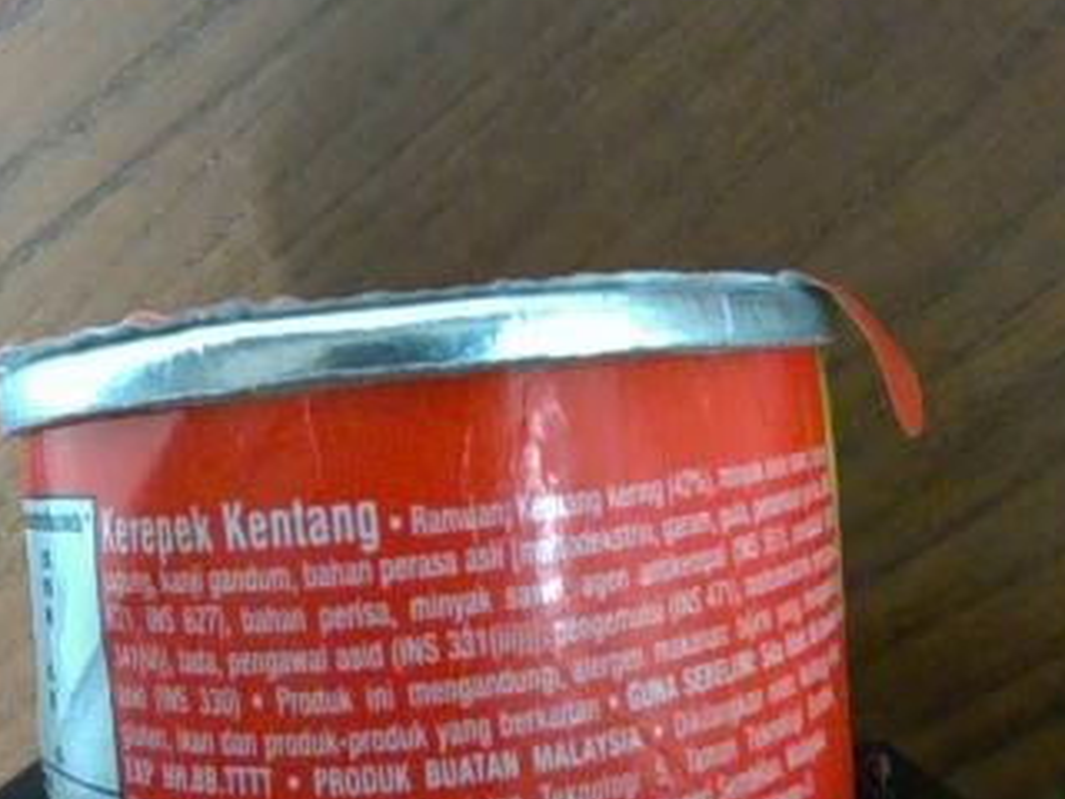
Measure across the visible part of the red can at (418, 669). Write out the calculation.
True span: about 5.8 cm
Opposite edges: (41, 687), (842, 649)
Span in pixels = sqrt((842 - 41)^2 + (687 - 649)^2) = 802 px
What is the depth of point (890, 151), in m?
0.112
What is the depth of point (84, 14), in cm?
14.7
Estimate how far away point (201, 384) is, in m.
0.065
